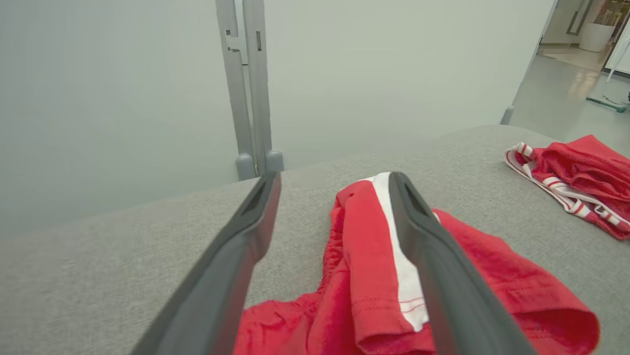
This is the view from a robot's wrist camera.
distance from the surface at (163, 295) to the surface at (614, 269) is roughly 407 mm
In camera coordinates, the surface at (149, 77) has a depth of 477 mm.
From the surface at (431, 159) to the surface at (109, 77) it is 548 mm.
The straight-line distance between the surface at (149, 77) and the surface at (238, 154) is 232 mm.
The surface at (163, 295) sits 212 mm from the camera.
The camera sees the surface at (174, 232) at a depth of 269 mm.
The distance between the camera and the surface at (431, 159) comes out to 402 mm.
